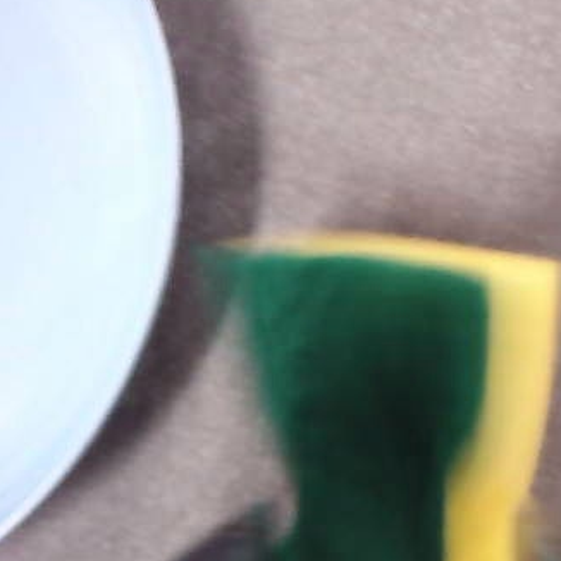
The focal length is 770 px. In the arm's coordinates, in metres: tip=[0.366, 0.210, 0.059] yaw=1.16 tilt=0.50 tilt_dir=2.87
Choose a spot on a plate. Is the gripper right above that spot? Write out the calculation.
Plate: at (9, 116)
Where the gripper would land: (405, 510)
Gap right in the picture ≈ -0.095 m
Gap up in the picture ≈ 0.092 m
Picture right, in the arm's axes = (cos(yaw), sin(yaw)) = (cos(1.16), sin(1.16)) = (0.399, 0.917)
Picture up, in the arm's axes = (-sin(yaw), cos(yaw)) = (-0.917, 0.399)
Move = gap right × picture right + gap up × picture up = -0.095 × (0.399, 0.917) + 0.092 × (-0.917, 0.399) = (-0.122, -0.050) m
Target = tip + move = (0.366, 0.210) + (-0.122, -0.050) = (0.244, 0.160) m
Length of the move = √((-0.122)² + (-0.050)²) = 0.132 m
Lined up (within 0.02 m)? 0.132 ≥ 0.02, so no
